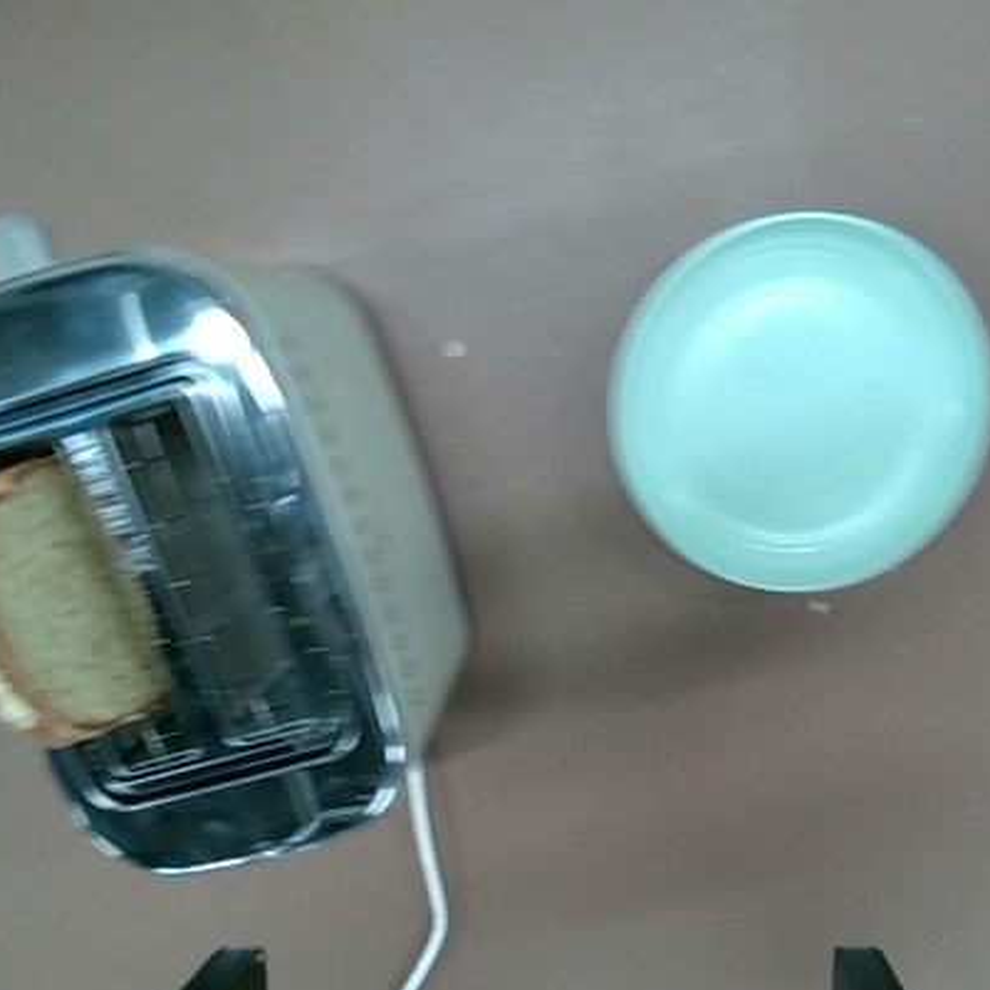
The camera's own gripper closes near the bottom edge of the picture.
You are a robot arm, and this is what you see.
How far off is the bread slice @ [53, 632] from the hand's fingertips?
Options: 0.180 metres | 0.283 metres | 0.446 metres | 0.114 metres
0.283 metres
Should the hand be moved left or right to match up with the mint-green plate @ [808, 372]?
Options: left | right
right
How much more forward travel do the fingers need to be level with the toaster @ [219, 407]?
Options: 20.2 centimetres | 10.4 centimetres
20.2 centimetres
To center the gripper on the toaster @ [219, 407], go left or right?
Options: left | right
left
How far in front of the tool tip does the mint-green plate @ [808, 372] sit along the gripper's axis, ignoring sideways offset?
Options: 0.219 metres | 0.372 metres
0.372 metres
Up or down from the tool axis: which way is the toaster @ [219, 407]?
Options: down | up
up
